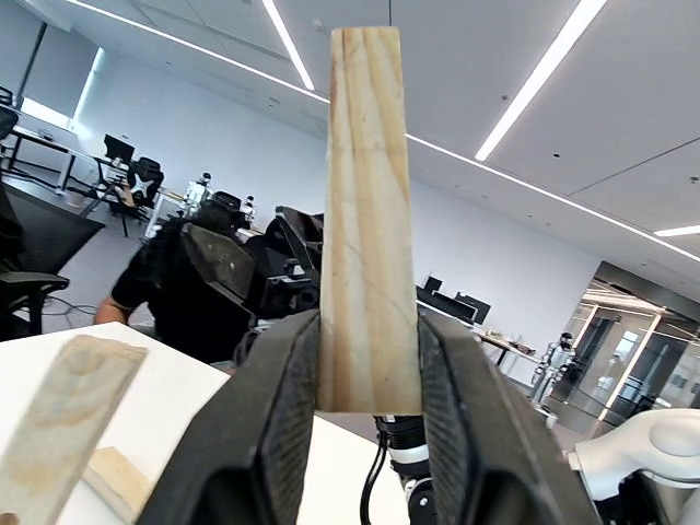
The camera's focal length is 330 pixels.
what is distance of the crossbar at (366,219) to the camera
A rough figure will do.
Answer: 10 cm
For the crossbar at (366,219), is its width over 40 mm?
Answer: No
